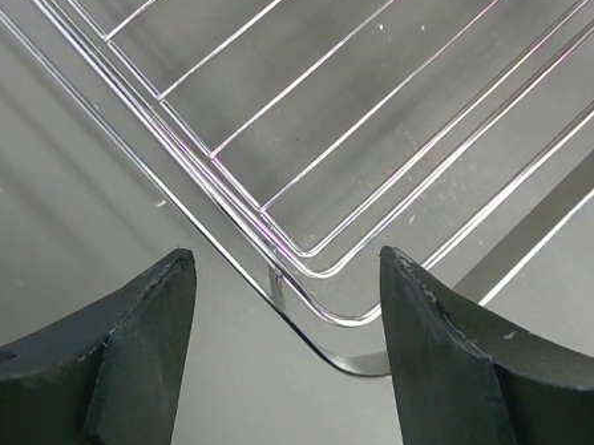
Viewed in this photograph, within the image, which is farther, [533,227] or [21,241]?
[533,227]

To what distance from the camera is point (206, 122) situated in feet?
0.742

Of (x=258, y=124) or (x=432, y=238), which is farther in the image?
(x=432, y=238)

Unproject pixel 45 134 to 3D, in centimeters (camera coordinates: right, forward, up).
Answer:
(-10.5, 21.1, 3.7)

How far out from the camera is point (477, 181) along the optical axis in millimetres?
261

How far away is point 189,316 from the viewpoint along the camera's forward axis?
0.142 meters

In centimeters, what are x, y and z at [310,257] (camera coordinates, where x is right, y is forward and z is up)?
(0.6, 24.6, -1.6)

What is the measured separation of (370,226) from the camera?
0.824 ft

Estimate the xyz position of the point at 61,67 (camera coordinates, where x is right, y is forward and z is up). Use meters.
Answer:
(-0.098, 0.209, 0.065)

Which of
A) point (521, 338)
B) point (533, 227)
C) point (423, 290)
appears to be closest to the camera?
point (521, 338)

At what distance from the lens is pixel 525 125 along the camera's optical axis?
26.4 centimetres

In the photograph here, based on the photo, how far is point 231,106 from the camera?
22.8cm

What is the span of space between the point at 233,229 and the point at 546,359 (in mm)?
175

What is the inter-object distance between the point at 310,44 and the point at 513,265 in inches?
6.03

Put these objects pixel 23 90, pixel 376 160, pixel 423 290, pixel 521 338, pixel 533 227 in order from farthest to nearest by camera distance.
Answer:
1. pixel 533 227
2. pixel 376 160
3. pixel 23 90
4. pixel 423 290
5. pixel 521 338

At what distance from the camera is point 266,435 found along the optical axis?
0.252m

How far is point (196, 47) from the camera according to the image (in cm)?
22.1

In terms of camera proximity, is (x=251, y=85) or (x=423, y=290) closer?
(x=423, y=290)

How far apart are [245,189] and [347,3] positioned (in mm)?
97

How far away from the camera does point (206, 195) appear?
9.09 inches

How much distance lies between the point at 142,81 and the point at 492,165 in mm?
173

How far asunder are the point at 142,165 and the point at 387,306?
131 millimetres

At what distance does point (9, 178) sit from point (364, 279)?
164 millimetres
